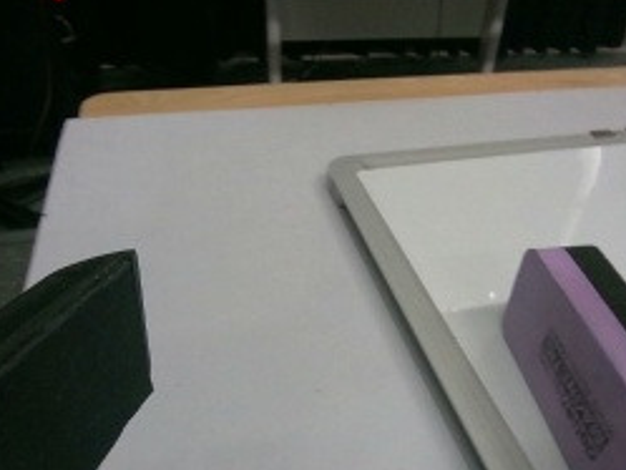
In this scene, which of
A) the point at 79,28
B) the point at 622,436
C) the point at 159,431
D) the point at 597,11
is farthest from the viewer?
the point at 597,11

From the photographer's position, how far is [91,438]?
0.074m

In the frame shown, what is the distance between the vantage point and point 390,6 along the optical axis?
1.795 m

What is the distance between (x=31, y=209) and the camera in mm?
1444

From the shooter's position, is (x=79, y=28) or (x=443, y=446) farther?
(x=79, y=28)

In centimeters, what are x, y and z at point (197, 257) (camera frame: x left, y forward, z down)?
(6.0, 29.5, 1.2)

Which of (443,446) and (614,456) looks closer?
(614,456)

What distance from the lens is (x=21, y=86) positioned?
1455mm

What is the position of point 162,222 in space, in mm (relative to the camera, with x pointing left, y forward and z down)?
(85, 320, -7)

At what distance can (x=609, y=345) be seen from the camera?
0.168 meters

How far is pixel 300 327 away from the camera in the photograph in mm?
253

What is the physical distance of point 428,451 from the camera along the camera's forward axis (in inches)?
7.94

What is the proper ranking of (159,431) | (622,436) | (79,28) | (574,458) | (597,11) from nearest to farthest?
(622,436) < (574,458) < (159,431) < (79,28) < (597,11)

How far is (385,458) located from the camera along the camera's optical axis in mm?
199

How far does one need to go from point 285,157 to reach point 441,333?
7.46 inches

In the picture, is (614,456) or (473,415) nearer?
(614,456)

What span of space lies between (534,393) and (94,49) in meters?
1.923

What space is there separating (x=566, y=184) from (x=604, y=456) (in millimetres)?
218

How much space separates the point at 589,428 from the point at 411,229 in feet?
0.495

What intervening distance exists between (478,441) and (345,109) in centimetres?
31.4

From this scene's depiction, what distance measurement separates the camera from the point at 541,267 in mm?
204

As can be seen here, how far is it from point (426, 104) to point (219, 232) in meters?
0.237

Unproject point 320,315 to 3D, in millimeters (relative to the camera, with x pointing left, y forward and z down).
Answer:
(-4, 259, 38)
